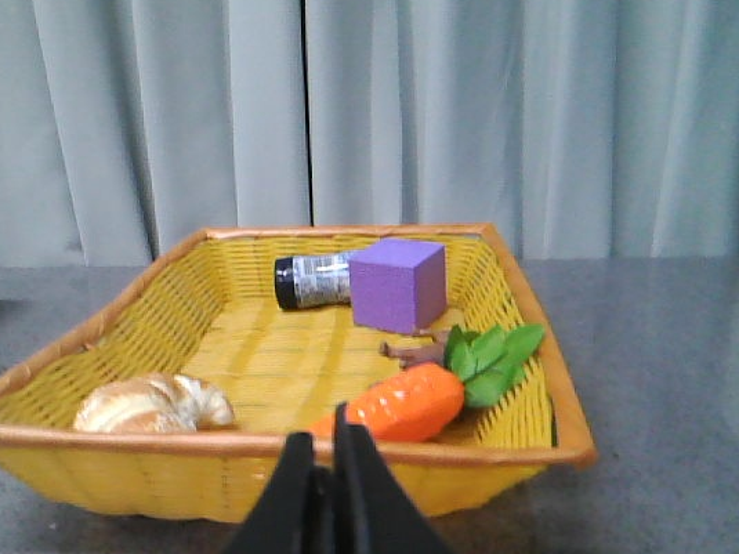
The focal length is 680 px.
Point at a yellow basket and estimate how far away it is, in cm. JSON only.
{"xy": [225, 469], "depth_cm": 29.1}
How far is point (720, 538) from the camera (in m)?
0.319
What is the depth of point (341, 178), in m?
0.763
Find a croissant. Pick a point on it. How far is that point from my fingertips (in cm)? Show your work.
Where the fingertips would meet: at (333, 481), depth: about 11.7 cm
Croissant: at (152, 406), depth: about 34.7 cm
Forward = object depth - fingertip depth = 34.7 - 11.7 = 23.0 cm
Right of the fingertips: about -8.6 cm
Down from the fingertips: about 2.5 cm
Distance = sqrt(forward^2 + right^2 + down^2) = sqrt(23.0^2 + (-8.6)^2 + 2.5^2) = 24.7 cm
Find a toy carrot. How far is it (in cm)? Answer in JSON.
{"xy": [417, 398], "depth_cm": 36.2}
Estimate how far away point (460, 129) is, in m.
0.722
